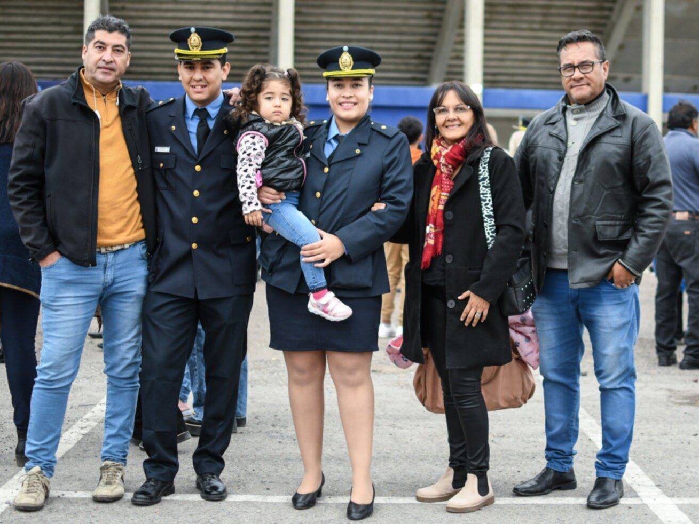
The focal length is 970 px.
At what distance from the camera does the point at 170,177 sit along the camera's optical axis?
456cm

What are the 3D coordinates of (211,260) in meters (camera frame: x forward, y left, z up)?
(4.52, 0.64, 0.01)

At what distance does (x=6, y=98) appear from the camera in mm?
5117

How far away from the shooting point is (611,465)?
4.62 metres

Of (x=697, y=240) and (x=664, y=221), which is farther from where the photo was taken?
(x=697, y=240)

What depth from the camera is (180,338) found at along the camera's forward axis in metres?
4.60

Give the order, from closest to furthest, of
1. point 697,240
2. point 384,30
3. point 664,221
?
point 664,221 → point 697,240 → point 384,30

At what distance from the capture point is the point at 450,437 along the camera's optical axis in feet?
15.1

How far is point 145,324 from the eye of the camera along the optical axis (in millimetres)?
4607

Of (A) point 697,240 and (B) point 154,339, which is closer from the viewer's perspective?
(B) point 154,339

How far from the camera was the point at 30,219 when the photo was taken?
440 centimetres

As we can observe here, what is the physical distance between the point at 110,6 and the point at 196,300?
892 inches

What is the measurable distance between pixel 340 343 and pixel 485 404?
0.76 m

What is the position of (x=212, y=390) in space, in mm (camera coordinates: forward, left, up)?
(4664, 661, -619)

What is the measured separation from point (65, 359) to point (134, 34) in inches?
923

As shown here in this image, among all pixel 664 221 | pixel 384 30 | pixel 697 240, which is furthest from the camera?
pixel 384 30

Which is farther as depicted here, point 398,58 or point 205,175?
point 398,58

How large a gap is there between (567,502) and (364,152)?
1.95m

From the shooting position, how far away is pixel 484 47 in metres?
28.4

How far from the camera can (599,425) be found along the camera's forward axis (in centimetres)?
615

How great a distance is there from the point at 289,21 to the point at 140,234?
19821 millimetres

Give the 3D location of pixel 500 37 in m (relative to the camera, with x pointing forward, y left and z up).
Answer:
(28.09, -4.41, 6.56)

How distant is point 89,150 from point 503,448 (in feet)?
9.43
